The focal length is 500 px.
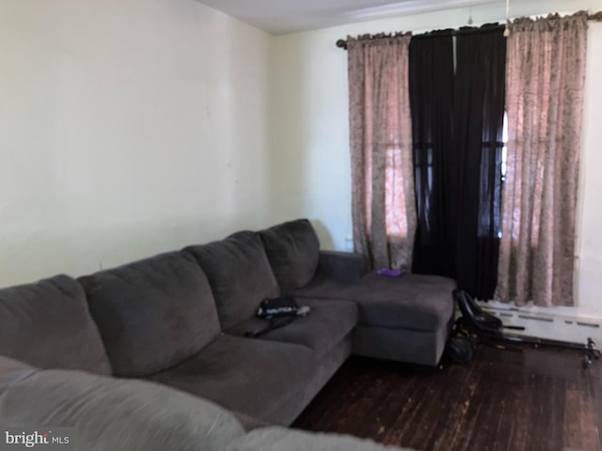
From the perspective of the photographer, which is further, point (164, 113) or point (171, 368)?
point (164, 113)

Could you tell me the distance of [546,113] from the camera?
132 inches

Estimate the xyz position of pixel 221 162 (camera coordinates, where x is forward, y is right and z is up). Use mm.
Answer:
(3697, -593, 474)

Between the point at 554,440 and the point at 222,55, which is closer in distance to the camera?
the point at 554,440

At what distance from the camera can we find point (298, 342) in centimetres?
254

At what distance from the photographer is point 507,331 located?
3717mm

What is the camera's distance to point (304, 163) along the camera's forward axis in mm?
4328

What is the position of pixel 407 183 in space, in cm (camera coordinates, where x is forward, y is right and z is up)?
(379, 82, 32)

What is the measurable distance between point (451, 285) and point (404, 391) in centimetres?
93

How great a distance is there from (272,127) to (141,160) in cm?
168

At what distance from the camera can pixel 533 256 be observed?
3502 millimetres

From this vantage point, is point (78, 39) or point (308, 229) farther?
point (308, 229)

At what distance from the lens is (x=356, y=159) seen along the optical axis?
3955 millimetres

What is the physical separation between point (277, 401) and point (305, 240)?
179 cm

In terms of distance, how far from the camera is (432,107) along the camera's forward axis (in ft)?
12.1

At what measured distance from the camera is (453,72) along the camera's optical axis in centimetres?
359

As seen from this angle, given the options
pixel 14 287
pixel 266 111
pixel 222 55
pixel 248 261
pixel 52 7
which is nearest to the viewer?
pixel 14 287

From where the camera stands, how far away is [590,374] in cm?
311

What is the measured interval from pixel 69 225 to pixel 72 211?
0.07 metres

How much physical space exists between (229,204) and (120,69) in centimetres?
135

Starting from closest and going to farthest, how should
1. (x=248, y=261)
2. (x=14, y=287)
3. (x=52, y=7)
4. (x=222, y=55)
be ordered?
(x=14, y=287) → (x=52, y=7) → (x=248, y=261) → (x=222, y=55)

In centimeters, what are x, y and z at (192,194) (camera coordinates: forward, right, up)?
(338, -74, 22)

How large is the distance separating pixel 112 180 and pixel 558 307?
3.13 m
